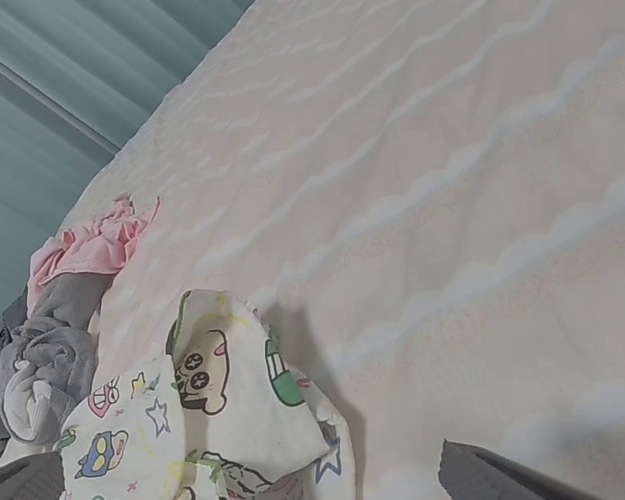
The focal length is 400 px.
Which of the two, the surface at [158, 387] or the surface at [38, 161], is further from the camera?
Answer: The surface at [38, 161]
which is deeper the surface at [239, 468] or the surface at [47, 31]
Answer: The surface at [47, 31]
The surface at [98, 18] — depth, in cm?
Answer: 119.2 cm
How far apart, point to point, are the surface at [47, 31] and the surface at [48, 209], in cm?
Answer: 84.6 cm
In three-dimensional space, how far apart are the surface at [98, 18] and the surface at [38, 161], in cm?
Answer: 69.8 cm
